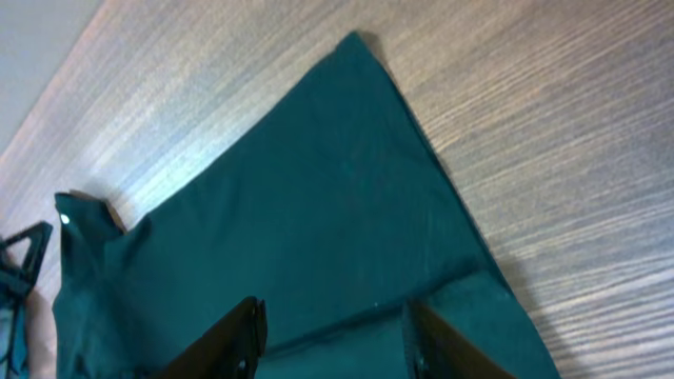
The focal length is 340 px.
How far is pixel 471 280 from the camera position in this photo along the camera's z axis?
0.235 m

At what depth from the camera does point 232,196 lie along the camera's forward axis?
0.336m

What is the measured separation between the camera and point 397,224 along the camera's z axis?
0.258 metres

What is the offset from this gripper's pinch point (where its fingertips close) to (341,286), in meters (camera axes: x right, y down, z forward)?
(0.007, 0.047, 0.188)

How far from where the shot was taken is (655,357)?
0.192 meters

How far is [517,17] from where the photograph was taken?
217mm

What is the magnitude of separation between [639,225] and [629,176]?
29 millimetres

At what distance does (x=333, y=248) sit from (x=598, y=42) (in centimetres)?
22.4

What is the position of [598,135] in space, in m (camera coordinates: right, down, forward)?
(0.156, -0.031, 0.199)

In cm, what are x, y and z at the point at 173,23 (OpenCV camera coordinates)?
(-17.4, -17.8, 36.7)

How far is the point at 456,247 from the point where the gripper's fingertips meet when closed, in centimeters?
16.8

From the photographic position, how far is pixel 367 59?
26.5 cm

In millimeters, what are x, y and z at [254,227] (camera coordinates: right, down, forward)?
(-76, 38, 325)

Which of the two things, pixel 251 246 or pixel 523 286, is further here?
pixel 251 246

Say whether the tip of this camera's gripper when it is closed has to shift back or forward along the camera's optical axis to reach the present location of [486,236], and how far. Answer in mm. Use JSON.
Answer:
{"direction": "forward", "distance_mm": 136}

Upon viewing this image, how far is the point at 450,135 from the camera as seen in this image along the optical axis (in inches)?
9.39

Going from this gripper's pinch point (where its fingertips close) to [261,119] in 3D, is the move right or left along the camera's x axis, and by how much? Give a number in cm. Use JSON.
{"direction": "left", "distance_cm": 6.7}

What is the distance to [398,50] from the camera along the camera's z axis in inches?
9.97

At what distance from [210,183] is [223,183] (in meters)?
0.019

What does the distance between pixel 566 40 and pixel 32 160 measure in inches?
27.35

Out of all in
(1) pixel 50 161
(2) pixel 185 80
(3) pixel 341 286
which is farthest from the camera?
(1) pixel 50 161

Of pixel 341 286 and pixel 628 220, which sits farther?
pixel 341 286

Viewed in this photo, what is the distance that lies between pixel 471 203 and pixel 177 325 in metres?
0.341

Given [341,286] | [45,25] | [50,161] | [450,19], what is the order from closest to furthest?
[450,19]
[341,286]
[45,25]
[50,161]

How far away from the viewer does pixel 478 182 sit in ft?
0.759

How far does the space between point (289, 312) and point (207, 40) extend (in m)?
0.278

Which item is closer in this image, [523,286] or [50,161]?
[523,286]
